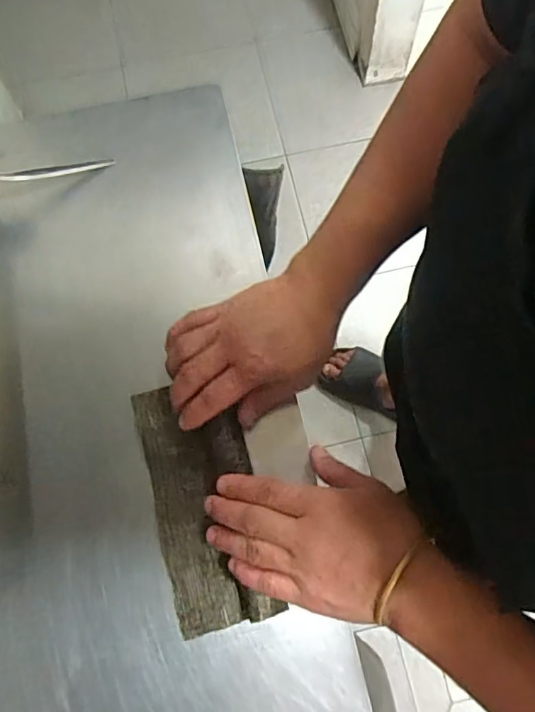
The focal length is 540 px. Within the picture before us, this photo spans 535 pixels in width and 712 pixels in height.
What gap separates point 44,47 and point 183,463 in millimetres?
1762

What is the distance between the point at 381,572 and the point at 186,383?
0.206 meters

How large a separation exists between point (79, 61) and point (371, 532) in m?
1.929

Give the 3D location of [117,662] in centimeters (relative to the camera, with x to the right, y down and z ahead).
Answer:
(-11.7, 24.0, 43.6)

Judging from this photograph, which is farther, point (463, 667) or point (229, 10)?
point (229, 10)

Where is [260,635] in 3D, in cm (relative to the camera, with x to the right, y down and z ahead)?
(-0.5, 22.2, 43.7)

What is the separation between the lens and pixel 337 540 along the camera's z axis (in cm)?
37.7

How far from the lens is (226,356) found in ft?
1.417

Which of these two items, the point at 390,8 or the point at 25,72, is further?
the point at 25,72

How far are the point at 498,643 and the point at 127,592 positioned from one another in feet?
0.922

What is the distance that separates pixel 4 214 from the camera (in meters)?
0.538

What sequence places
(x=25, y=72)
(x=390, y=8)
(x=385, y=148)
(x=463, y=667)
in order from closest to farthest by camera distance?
(x=463, y=667), (x=385, y=148), (x=390, y=8), (x=25, y=72)

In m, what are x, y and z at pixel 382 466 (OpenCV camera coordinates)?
(0.266, 0.253, 1.249)

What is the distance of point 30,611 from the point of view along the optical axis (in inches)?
17.19

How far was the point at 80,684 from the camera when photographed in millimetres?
433

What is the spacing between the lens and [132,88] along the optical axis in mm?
1584

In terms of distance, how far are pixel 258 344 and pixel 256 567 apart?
0.166m

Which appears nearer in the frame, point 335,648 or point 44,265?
point 335,648

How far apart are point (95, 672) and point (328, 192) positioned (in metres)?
1.255

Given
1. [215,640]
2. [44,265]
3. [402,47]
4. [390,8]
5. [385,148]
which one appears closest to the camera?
[385,148]

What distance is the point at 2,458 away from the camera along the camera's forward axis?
49.6 cm

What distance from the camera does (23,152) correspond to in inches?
21.94

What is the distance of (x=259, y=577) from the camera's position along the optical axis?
1.329 feet
